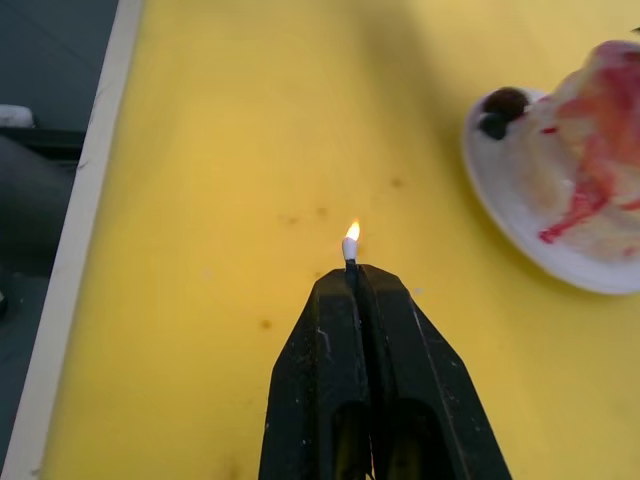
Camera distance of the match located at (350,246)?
12.0cm

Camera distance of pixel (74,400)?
11.0cm

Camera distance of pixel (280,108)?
17.9cm

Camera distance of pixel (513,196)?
17.8cm

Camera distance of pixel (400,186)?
17.9cm

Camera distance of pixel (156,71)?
16.9cm

